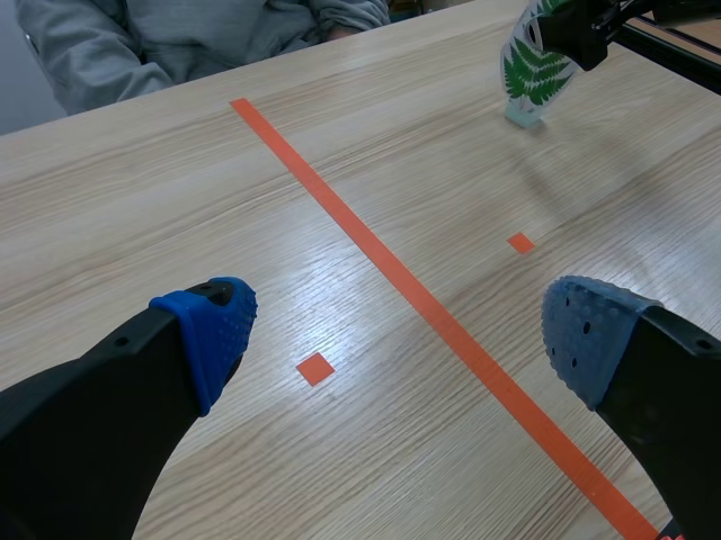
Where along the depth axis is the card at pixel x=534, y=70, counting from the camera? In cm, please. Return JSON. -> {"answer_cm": 45.5}
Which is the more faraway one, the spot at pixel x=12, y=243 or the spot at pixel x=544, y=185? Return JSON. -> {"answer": "spot at pixel x=544, y=185"}
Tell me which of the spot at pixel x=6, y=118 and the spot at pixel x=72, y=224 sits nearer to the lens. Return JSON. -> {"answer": "spot at pixel x=72, y=224"}
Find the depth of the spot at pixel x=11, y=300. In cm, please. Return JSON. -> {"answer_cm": 33.3}
